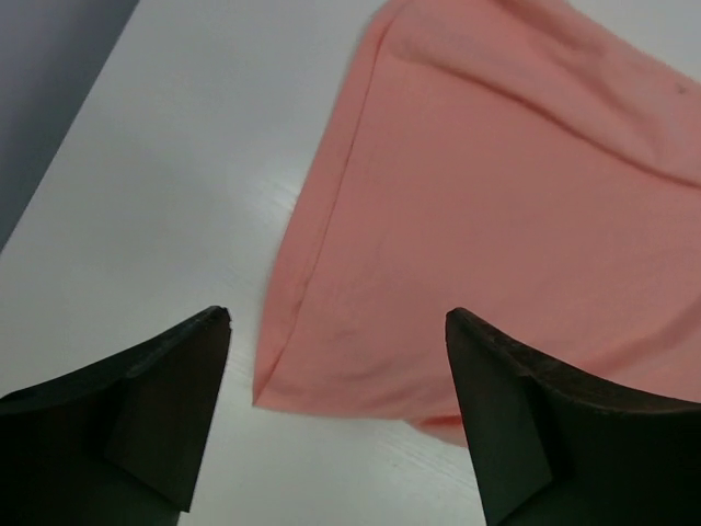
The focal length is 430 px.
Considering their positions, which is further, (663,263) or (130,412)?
(663,263)

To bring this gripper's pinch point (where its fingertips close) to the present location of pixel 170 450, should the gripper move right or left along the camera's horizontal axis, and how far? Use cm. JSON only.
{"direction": "left", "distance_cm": 3.7}

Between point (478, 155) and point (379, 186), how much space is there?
8.2 cm

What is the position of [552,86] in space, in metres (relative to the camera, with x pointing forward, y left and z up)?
(0.332, -0.155, 0.143)

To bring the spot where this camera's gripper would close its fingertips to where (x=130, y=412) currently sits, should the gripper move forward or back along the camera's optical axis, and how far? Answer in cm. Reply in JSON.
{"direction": "back", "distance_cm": 6.7}

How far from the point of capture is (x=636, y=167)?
33.4 cm

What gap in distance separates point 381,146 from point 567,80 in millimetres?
154

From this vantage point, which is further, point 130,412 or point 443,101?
point 443,101

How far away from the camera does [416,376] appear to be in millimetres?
339

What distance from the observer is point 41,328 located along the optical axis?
1.125ft

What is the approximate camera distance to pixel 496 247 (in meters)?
0.337

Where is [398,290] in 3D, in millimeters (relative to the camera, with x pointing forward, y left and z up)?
(337, -35, -17)

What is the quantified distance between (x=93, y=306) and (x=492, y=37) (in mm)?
382

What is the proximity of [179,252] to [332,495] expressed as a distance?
0.757 ft

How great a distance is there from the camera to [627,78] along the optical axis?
335mm

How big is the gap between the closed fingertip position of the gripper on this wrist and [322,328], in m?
0.192

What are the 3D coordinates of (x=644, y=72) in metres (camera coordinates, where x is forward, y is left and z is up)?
(0.336, -0.231, 0.156)

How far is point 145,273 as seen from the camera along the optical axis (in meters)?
0.342

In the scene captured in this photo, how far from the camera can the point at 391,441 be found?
34.2 centimetres

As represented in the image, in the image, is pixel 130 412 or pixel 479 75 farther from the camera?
pixel 479 75

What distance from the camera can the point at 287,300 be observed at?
339 mm

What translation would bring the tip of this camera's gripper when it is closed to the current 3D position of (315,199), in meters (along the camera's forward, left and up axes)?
(0.189, 0.024, 0.071)

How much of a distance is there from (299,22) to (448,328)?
0.302 metres

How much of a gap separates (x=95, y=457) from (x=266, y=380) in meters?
0.277

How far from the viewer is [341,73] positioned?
1.109 ft
